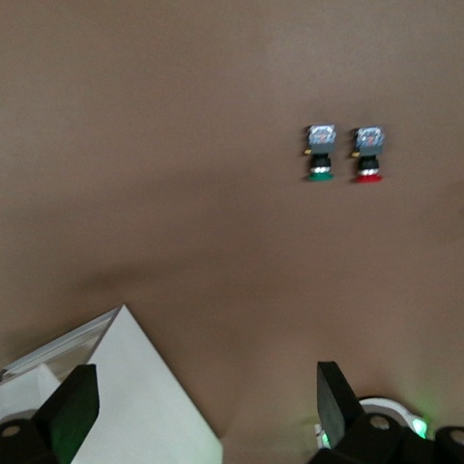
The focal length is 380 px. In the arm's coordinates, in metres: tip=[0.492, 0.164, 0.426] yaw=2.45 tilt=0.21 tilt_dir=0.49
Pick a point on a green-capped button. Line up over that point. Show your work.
Green-capped button: pixel (319, 153)
Going straight down, the gripper lands at: (244, 186)
Gap right in the picture ≈ 0.108 m
Gap up in the picture ≈ 0.053 m
Picture right, in the arm's axes = (cos(yaw), sin(yaw)) = (cos(2.45), sin(2.45)) = (-0.770, 0.638)
Picture up, in the arm's axes = (-sin(yaw), cos(yaw)) = (-0.638, -0.770)
Move = gap right * picture right + gap up * picture up = 0.108 * (-0.770, 0.638) + 0.053 * (-0.638, -0.770) = (-0.117, 0.028) m
Goal = tip + move = (0.492, 0.164) + (-0.117, 0.028) = (0.375, 0.192) m
Length of the move = sqrt((-0.117)^2 + 0.028^2) = 0.120 m
Lined up already (within 0.02 m)? 0.120 >= 0.02, so no
